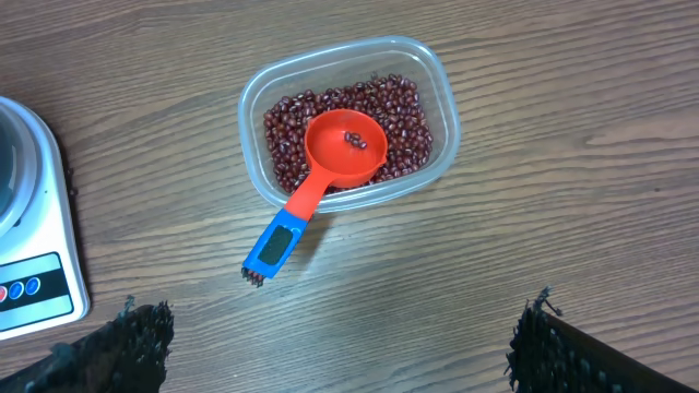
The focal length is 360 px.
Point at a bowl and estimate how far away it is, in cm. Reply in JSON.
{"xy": [341, 64], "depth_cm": 27.8}
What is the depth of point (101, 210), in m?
0.33
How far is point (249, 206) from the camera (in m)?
0.33
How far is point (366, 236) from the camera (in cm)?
32.3
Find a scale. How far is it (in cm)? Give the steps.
Location: (45, 301)
Edges: (44, 123), (44, 328)
Span in the image = 328 − 123 = 205 px
Real span ≈ 18.0 cm
Depth = focal length × real span / span in the image = 360 × 18.0 / 205 = 31.6 cm
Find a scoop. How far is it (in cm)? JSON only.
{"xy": [345, 164], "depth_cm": 27.7}
